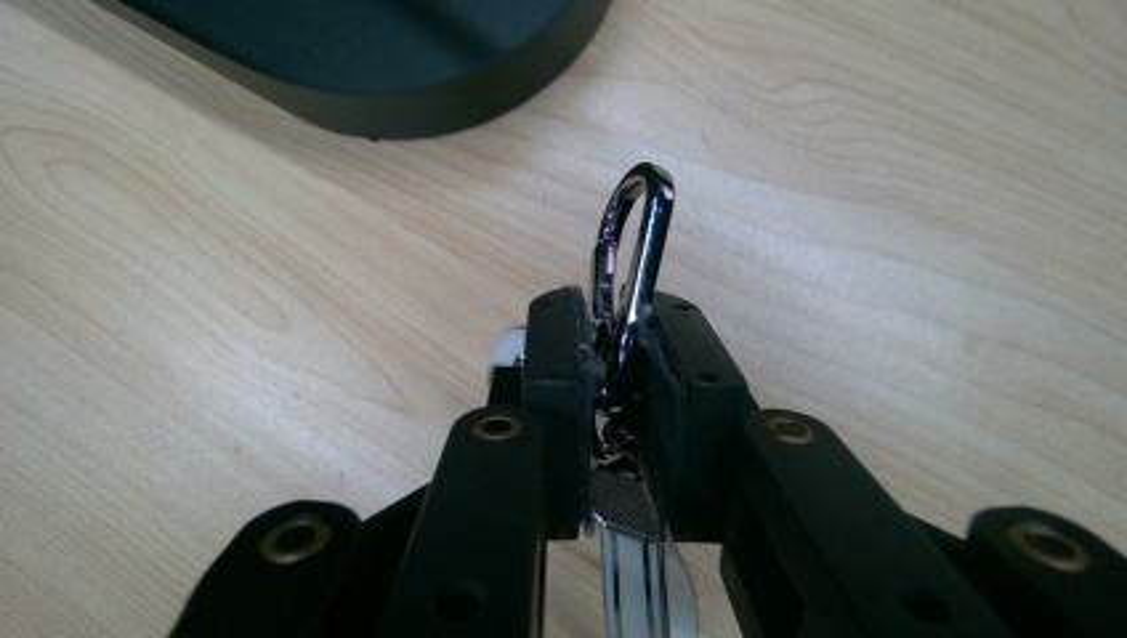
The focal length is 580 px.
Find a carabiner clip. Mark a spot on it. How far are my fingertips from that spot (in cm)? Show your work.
Where the fingertips would meet: at (608, 352), depth ≈ 11.2 cm
Carabiner clip: at (647, 179), depth ≈ 9.8 cm
Ahead = object depth - fingertip depth = 9.8 - 11.2 = -1.4 cm
Right of the fingertips ≈ 0.5 cm
Down from the fingertips ≈ -3.0 cm
Straight-line distance = √(ahead² + right² + down²) = √((-1.4)² + 0.5² + (-3.0)²) = 3.3 cm
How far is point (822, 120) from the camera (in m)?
0.189
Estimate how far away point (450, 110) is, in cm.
17.6
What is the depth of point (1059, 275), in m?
0.179
